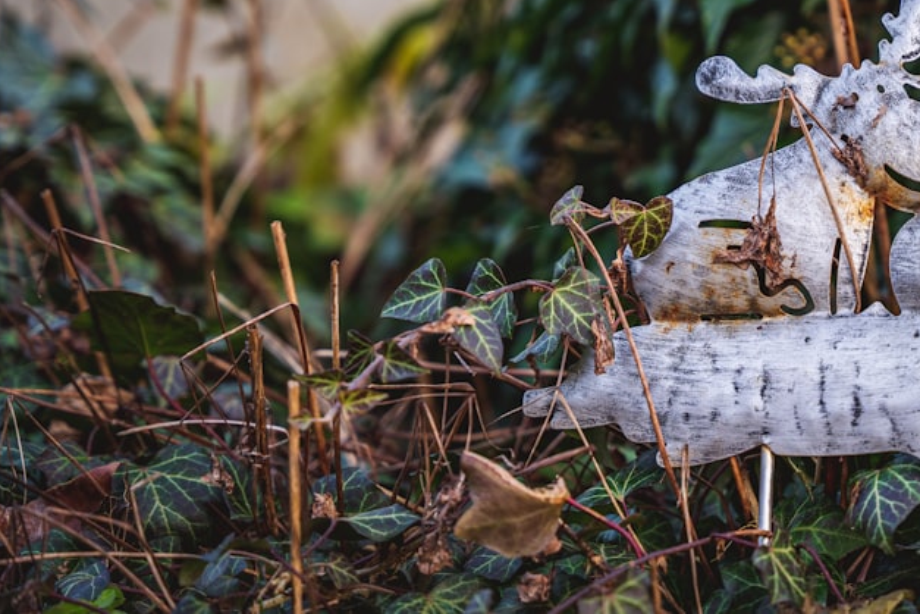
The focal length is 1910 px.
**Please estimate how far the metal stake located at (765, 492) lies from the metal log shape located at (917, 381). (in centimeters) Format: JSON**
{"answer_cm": 7.8}

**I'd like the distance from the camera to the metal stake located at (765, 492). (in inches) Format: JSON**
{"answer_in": 31.0}

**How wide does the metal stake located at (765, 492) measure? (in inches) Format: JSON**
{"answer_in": 0.2}

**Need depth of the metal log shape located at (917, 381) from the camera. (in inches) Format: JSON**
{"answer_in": 30.6}

